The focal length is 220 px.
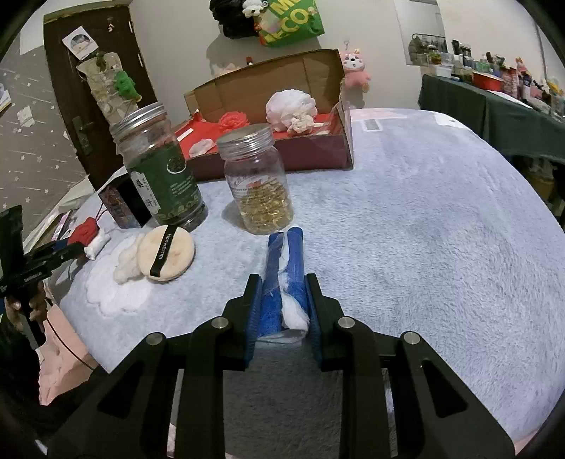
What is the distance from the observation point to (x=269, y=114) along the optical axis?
353mm

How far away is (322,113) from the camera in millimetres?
404

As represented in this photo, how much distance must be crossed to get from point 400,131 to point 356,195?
7.33 inches

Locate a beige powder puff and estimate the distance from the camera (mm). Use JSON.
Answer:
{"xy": [166, 252], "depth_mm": 160}

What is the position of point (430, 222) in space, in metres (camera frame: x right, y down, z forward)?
(0.110, -0.002, 0.133)

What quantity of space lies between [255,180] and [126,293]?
15.5cm

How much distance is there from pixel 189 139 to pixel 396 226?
44.6cm

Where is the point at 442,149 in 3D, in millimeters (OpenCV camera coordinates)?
(205, -95, 207)

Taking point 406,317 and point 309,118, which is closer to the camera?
point 406,317

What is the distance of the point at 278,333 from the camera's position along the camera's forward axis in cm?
8.7

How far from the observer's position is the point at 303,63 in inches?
13.52

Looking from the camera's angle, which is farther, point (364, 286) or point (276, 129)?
point (276, 129)

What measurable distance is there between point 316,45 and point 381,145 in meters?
1.126

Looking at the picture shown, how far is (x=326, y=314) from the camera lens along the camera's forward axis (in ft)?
0.256

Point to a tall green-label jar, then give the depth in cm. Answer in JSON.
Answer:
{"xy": [162, 176], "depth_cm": 16.6}

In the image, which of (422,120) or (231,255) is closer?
(231,255)

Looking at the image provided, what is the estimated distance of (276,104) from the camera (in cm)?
34.3

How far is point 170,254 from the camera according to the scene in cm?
15.9

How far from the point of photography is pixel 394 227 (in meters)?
0.140
